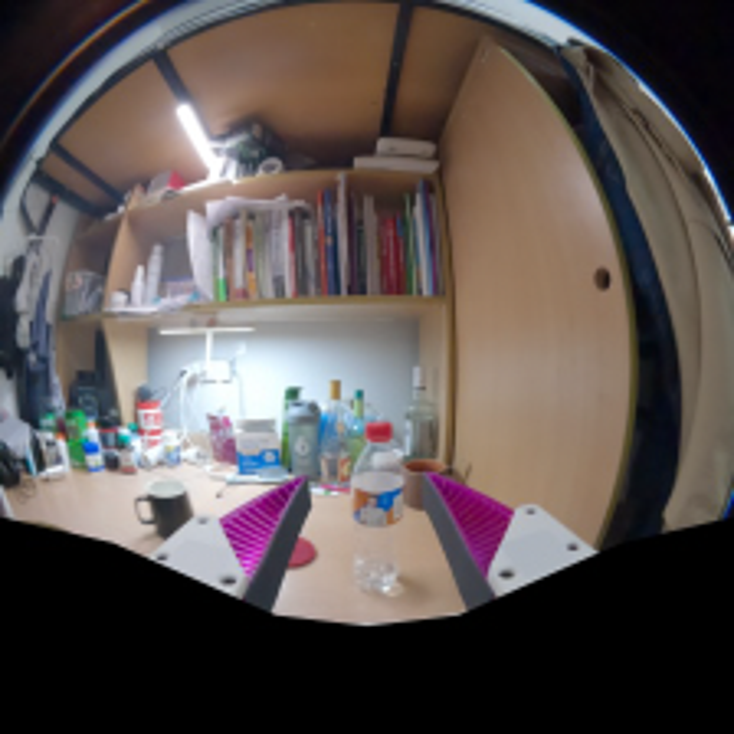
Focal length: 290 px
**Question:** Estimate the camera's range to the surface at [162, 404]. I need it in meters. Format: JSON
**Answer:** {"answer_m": 0.821}

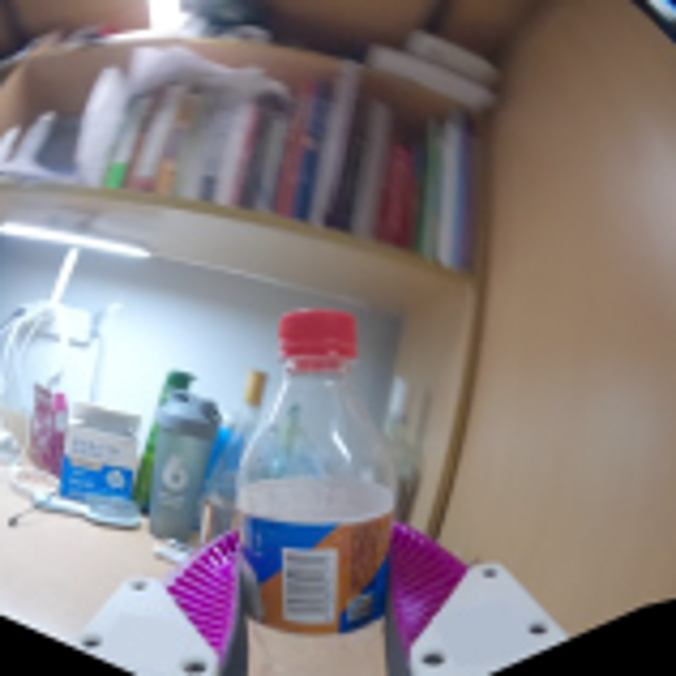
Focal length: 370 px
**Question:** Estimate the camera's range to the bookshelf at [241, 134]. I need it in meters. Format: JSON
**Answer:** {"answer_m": 0.526}

